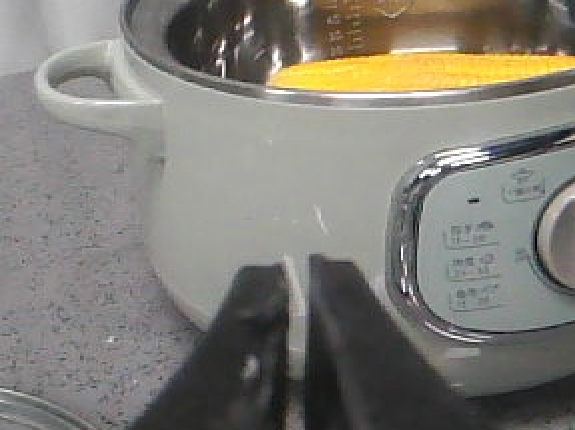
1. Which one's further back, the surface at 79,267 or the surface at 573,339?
surface at 79,267
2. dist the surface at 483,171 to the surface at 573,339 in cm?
7
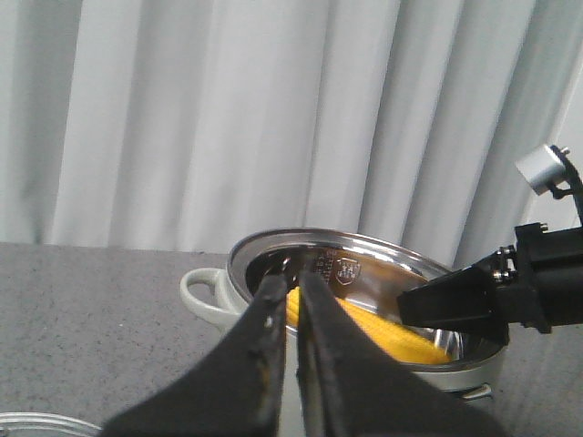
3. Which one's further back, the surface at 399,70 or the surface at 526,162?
surface at 399,70
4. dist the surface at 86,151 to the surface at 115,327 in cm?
26
